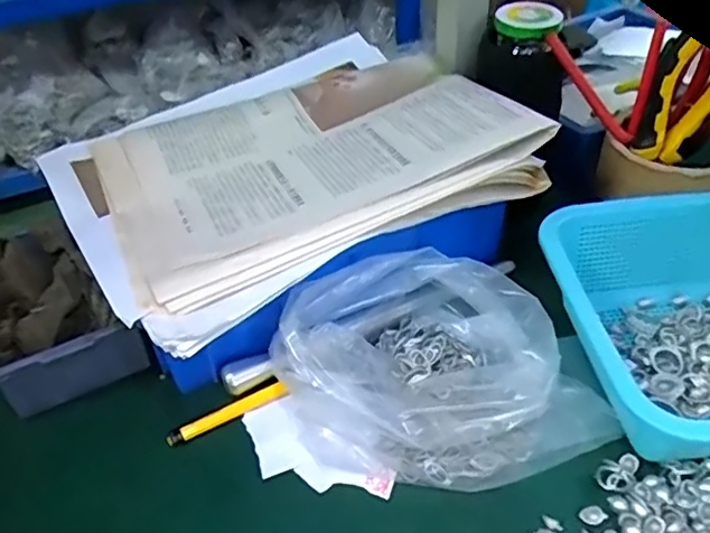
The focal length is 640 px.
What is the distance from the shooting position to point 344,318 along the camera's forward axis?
0.42 m

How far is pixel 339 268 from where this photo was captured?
39.4 cm

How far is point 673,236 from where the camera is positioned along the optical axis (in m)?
0.47

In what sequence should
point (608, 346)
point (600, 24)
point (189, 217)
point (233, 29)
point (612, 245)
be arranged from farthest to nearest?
point (233, 29)
point (600, 24)
point (612, 245)
point (189, 217)
point (608, 346)

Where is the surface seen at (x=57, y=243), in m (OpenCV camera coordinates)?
(-0.226, -0.017, 0.487)

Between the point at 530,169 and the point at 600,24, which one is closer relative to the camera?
the point at 530,169

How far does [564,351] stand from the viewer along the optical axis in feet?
1.43

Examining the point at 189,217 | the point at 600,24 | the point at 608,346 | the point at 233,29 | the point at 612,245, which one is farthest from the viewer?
the point at 233,29

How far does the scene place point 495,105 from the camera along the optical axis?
0.44m

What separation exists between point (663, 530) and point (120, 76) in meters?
1.83

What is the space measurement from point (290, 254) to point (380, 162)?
0.301 feet

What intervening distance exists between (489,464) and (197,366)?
0.20 meters

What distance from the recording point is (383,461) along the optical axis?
392 millimetres

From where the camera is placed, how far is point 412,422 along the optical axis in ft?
1.24

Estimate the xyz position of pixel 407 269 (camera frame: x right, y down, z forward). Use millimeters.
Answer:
(34, 2, 423)

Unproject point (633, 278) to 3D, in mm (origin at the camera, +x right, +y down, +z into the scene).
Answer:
(205, 9, 476)

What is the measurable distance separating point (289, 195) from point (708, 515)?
29.9 cm

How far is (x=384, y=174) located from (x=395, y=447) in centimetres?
17.0

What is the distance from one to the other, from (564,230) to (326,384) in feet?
0.64

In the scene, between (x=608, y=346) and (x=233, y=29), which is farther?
(x=233, y=29)

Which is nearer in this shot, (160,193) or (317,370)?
(317,370)

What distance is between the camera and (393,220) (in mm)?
393

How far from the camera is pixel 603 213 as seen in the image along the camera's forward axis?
449 millimetres
